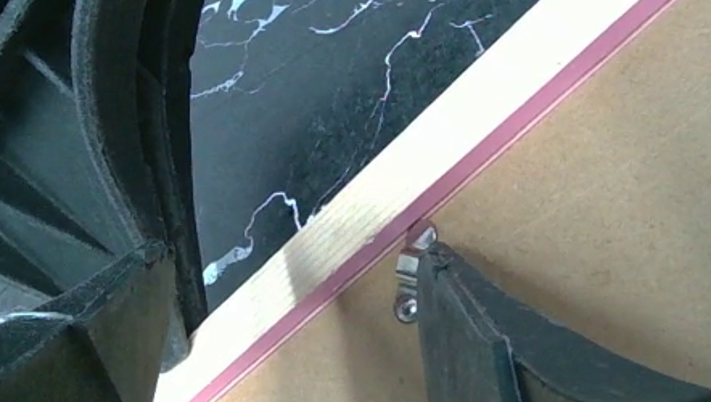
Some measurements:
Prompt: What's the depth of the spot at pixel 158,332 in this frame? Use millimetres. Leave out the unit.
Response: 130

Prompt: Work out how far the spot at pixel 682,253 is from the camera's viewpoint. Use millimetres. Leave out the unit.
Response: 126

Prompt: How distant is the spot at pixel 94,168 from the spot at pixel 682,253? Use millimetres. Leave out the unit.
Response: 122

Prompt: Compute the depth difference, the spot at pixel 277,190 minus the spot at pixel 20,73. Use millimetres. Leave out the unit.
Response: 63

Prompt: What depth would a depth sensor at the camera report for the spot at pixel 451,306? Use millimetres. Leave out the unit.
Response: 108

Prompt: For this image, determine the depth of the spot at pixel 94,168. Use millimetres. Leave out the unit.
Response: 155

